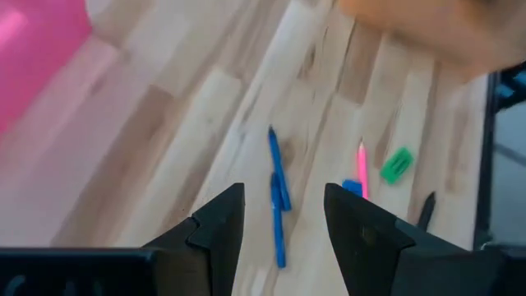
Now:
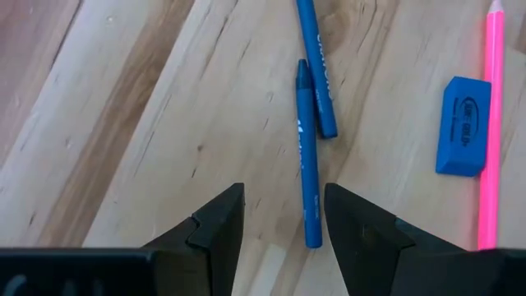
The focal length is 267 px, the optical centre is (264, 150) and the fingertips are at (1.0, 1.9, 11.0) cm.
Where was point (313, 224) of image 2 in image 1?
[281, 255]
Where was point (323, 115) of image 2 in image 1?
[284, 199]
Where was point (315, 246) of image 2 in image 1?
[283, 266]
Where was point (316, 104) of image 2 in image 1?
[280, 194]
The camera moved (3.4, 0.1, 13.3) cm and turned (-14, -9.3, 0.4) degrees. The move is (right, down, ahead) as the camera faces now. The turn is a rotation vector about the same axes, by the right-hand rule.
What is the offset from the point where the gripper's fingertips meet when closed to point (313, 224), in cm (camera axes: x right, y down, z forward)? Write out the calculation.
Same point in image 1: (281, 255)
Lens distortion: small
Corrected for the turn = (281, 255) rotated by (14, 9.3, -0.4) degrees = (324, 186)
Disparity in y = 186 - 224 = -38 px
Pixels from centre = 186 - 150 = 36 px
Depth = (focal length * move down - pixels from centre * move ahead) / disparity = (267 * 0.1 - 36 * 13.3) / (-38) = (26.7 - 478.8) / (-38) = -452.1 / (-38) = 11.9 cm
Right of the camera = (x - centre x) * depth / focal length = (313 - 264) * 11.9 / 267 = 2.2 cm
Down from the camera = (y - centre y) * depth / focal length = (224 - 150) * 11.9 / 267 = 3.3 cm
Offset = (right, down, depth) - fingertips = (2.2, 3.3, 11.9) - (1.0, 1.9, 11.0) = (1.2, 1.4, 0.9) cm
Would the fingertips close on that exact spot? maybe
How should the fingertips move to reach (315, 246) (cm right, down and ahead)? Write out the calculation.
Same point in image 1: (283, 266)
Lens distortion: small
Corrected for the turn = (283, 266) rotated by (14, 9.3, -0.4) degrees = (325, 196)
Disparity in y = 196 - 246 = -50 px
Pixels from centre = 196 - 150 = 46 px
Depth = (focal length * move down - pixels from centre * move ahead) / disparity = (267 * 0.1 - 46 * 13.3) / (-50) = (26.7 - 611.8) / (-50) = -585.1 / (-50) = 11.7 cm
Right of the camera = (x - centre x) * depth / focal length = (315 - 264) * 11.7 / 267 = 2.2 cm
Down from the camera = (y - centre y) * depth / focal length = (246 - 150) * 11.7 / 267 = 4.2 cm
Offset = (right, down, depth) - fingertips = (2.2, 4.2, 11.7) - (1.0, 1.9, 11.0) = (1.2, 2.3, 0.7) cm
Would the fingertips close on that exact spot? no
